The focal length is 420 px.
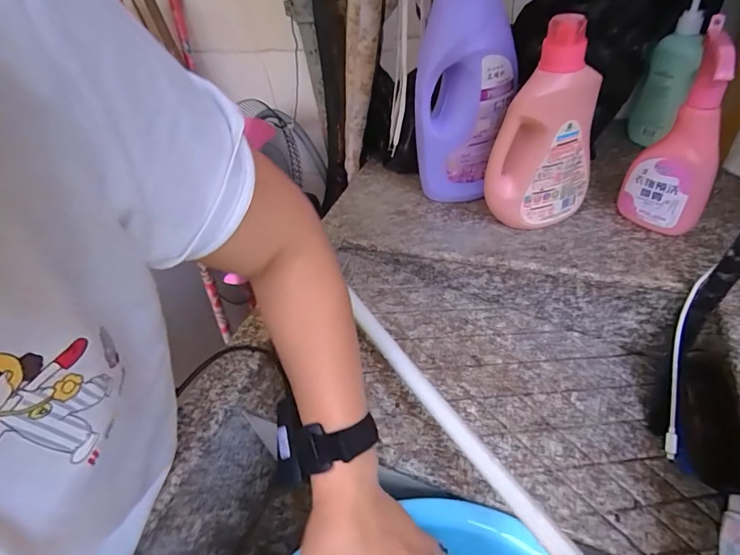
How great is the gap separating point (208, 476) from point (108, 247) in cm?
32.3

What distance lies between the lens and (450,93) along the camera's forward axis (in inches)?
20.61

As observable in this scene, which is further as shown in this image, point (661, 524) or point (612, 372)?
point (612, 372)

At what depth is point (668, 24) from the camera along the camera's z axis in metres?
0.555

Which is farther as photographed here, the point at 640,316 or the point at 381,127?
the point at 381,127

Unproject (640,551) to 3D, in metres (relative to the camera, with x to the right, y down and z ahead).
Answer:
(0.249, 0.251, 0.365)

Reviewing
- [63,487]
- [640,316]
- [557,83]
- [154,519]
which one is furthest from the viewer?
[640,316]

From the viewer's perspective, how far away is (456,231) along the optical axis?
556mm

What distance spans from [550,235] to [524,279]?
0.070m

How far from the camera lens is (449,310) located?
53.8 cm

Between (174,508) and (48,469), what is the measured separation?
0.820ft

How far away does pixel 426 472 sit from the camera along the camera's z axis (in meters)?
0.402

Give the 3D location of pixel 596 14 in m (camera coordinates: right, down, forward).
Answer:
(0.299, -0.346, 0.520)

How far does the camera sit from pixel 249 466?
0.499 metres

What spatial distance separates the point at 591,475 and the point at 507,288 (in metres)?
0.228

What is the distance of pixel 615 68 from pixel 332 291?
21.04 inches

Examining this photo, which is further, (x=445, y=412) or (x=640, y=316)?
(x=640, y=316)

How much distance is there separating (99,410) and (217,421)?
0.207 meters

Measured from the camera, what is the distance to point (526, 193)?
498 mm

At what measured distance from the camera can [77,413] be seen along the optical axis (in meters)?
0.198

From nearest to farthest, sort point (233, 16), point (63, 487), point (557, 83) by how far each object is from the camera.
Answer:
1. point (63, 487)
2. point (557, 83)
3. point (233, 16)

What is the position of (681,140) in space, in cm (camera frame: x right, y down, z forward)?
(34.3, -15.1, 42.9)

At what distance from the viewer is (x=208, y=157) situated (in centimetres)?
22.6
